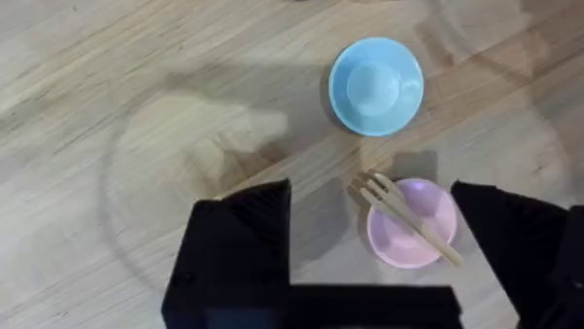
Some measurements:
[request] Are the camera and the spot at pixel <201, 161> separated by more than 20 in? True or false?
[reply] false
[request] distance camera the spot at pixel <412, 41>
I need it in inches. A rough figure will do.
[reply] Roughly 12 in.
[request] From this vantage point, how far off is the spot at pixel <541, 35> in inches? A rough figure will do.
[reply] The camera is 12 in from the spot at pixel <541, 35>.
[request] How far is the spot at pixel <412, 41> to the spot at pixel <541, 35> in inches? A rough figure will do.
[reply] ~5 in
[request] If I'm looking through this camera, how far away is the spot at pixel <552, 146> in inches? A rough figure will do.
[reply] 13 in, roughly.
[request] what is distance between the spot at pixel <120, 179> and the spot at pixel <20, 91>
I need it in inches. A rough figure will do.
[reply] Roughly 4 in in a straight line.
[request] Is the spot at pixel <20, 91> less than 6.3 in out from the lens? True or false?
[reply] false
